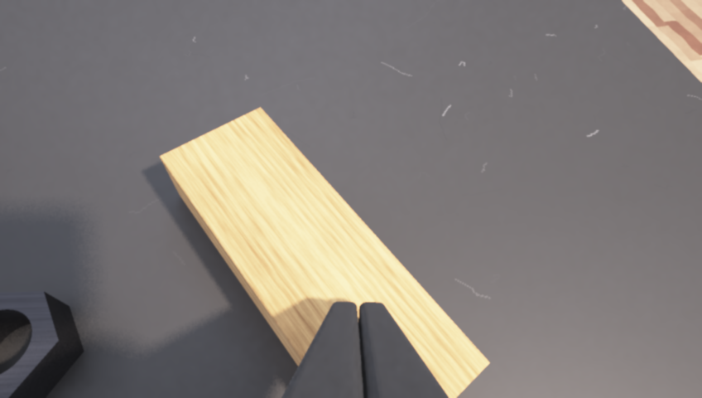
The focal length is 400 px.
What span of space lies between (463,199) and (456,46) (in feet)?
0.360

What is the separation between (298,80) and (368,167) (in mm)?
66

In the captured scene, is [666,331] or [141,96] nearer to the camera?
[666,331]

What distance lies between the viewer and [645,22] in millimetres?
1372

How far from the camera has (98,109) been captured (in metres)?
0.195

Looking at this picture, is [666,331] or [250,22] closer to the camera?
[666,331]

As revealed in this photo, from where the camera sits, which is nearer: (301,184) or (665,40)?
(301,184)

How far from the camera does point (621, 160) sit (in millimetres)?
207

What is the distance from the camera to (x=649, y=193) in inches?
7.77

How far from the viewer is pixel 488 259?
17.1 centimetres

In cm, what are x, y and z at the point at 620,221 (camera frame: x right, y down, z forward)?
(12.5, 1.1, 18.7)

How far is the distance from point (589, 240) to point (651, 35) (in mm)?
179

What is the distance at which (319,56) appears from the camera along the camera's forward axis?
228 mm

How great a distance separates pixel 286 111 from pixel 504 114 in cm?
11.6

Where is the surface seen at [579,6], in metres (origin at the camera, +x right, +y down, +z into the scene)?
(0.157, -0.133, 0.278)

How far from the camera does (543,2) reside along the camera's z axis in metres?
0.276

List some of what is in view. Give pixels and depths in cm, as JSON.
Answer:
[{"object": "block", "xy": [305, 245], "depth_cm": 13.7}, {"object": "nut", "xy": [45, 344], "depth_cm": 12.4}]

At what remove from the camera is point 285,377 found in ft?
0.462
